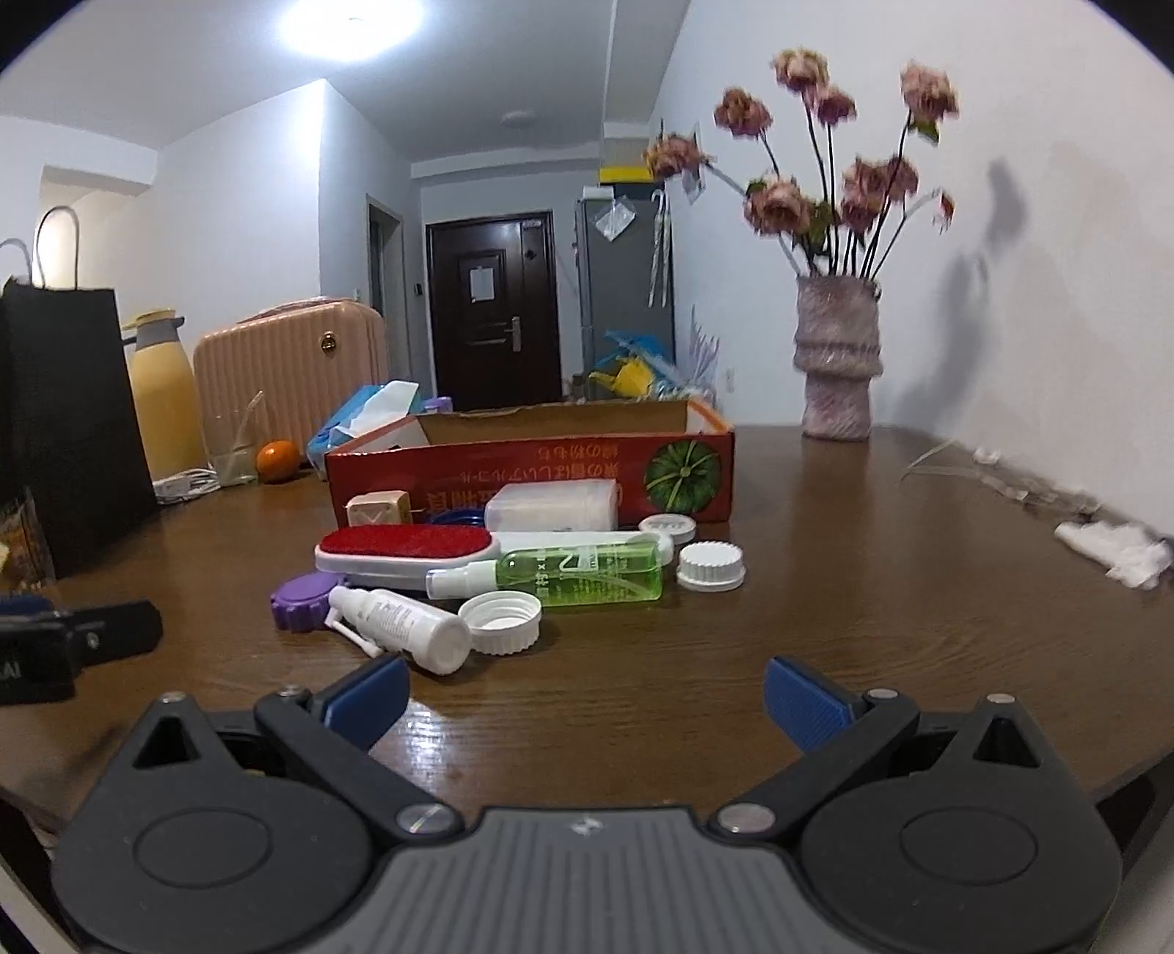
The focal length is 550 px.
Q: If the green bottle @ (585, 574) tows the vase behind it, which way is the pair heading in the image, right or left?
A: left
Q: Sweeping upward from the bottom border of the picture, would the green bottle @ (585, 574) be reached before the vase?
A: yes
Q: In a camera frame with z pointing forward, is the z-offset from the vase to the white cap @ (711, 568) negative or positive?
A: negative
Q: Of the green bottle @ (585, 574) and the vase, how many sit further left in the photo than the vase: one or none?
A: one
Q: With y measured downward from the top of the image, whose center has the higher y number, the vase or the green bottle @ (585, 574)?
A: the green bottle
